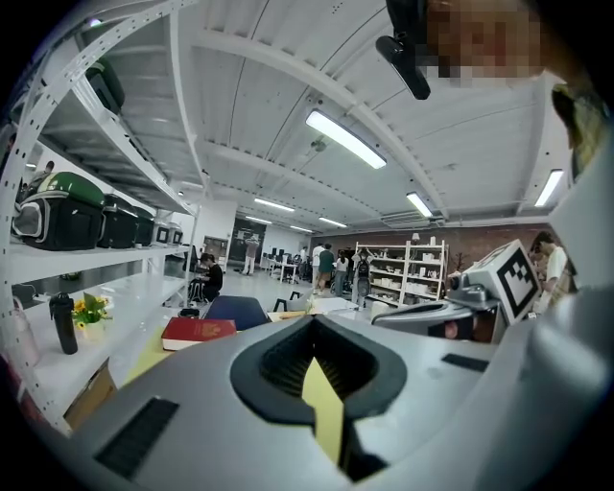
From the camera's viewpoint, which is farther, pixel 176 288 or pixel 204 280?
pixel 204 280

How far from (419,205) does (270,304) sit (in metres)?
3.748

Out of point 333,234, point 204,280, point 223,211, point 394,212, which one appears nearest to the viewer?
point 204,280

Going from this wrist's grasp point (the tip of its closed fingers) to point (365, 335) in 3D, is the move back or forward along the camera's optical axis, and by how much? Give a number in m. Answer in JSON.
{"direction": "back", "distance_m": 0.044}

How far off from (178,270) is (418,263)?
268.35 inches

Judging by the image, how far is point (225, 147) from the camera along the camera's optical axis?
2210mm

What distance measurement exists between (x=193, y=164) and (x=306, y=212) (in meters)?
4.137

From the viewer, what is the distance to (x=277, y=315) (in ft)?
2.074

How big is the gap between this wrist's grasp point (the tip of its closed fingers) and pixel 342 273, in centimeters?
462.1

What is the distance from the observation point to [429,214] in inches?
106.22

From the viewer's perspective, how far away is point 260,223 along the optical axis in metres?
5.438

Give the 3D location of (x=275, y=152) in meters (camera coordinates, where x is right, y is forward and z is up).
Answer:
(-0.609, 2.378, 1.684)

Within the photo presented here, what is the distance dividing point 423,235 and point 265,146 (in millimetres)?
4578

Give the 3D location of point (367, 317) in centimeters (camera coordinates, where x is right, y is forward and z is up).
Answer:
(128.3, 283.3, -160.9)

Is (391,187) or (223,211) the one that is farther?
(223,211)

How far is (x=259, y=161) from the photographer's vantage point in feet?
8.354

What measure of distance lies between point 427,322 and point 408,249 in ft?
14.502

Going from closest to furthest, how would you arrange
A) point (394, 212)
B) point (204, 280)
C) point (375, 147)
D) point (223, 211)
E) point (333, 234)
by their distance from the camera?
point (375, 147) < point (204, 280) < point (394, 212) < point (223, 211) < point (333, 234)

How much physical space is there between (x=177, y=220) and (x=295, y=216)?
4173 mm

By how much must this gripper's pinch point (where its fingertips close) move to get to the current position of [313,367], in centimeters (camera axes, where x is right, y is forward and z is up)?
(0.7, 31.7, -39.0)

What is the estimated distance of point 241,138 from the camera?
6.651ft

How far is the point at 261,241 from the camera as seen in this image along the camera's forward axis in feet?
17.873

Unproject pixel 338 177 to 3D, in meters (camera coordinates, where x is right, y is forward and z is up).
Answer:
(0.627, 2.919, 1.427)

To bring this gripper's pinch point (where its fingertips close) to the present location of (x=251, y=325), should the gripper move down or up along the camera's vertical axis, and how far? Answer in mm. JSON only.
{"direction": "down", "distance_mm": 441}

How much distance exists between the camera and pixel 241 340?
0.063 meters

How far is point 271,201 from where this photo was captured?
155.94 inches

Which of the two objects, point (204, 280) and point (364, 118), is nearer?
point (364, 118)
